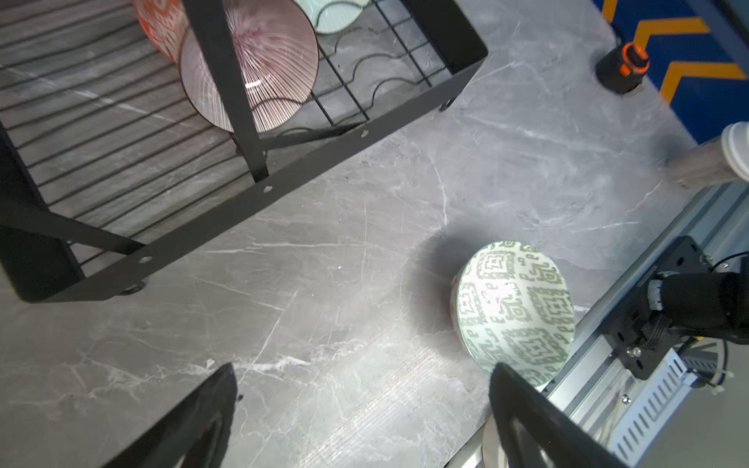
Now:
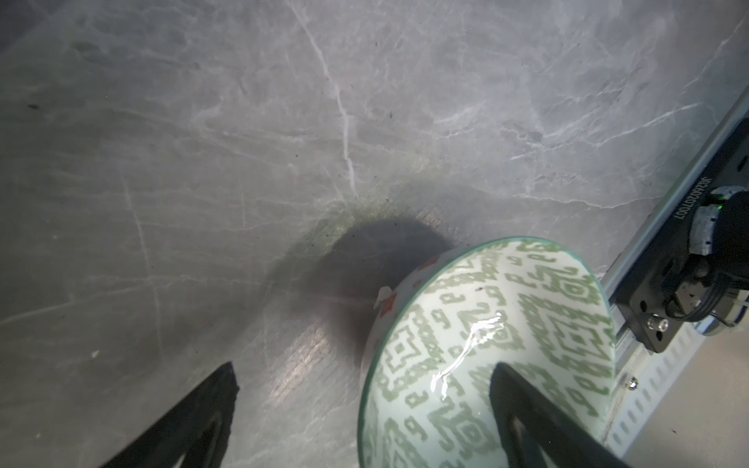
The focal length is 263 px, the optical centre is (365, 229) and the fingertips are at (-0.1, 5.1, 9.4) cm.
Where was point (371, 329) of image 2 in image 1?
[449, 295]
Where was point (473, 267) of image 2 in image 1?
[502, 268]
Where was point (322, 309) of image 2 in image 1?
[427, 277]
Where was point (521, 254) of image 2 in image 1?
[523, 254]
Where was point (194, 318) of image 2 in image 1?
[376, 264]
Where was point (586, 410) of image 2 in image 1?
[563, 341]
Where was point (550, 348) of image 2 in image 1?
[545, 316]
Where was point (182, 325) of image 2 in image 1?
[371, 266]
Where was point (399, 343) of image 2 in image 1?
[464, 301]
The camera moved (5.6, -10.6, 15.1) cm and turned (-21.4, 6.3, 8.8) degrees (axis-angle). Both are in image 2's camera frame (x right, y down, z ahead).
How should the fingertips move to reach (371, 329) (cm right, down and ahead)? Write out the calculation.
Same point in image 1: (449, 295)
Lens distortion: small
With the camera's turn undone = (449, 295) rotated by (21.4, -6.3, -8.8) degrees = (418, 184)
Parallax in y = 184 − 329 = -145 px
Pixels from centre = 184 − 229 = -45 px
Depth = (focal length × move down − pixels from centre × move ahead) / parallax = (263 × (-10.6) − (-45) × 15.1) / (-145) = (-2787.8 − (-679.5)) / (-145) = -2108.3 / (-145) = 14.5 cm
Right of the camera ≈ 0.3 cm
Down from the camera ≈ 5.2 cm
From the fingertips = (right, down, depth) − fingertips = (0.3, 5.2, 14.5) − (-0.1, 5.1, 9.4) = (0.4, 0.1, 5.1) cm
Is that point where the fingertips would close? no
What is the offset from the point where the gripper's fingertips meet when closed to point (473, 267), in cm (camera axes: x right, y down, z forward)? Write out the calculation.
Same point in image 1: (502, 268)
Lens distortion: small
With the camera's turn undone = (502, 268) rotated by (21.4, -6.3, -8.8) degrees = (467, 150)
Parallax in y = 150 − 267 = -117 px
Pixels from centre = 150 − 229 = -79 px
Depth = (focal length × move down − pixels from centre × move ahead) / parallax = (263 × (-10.6) − (-79) × 15.1) / (-117) = (-2787.8 − (-1192.9)) / (-117) = -1594.9 / (-117) = 13.6 cm
Right of the camera = (x − centre x) × depth / focal length = (473 − 365) × 13.6 / 263 = 5.6 cm
Down from the camera = (y − centre y) × depth / focal length = (267 − 229) × 13.6 / 263 = 2.0 cm
From the fingertips = (right, down, depth) − fingertips = (5.6, 2.0, 13.6) − (-0.1, 5.1, 9.4) = (5.7, -3.1, 4.2) cm
Is that point where the fingertips would close? no
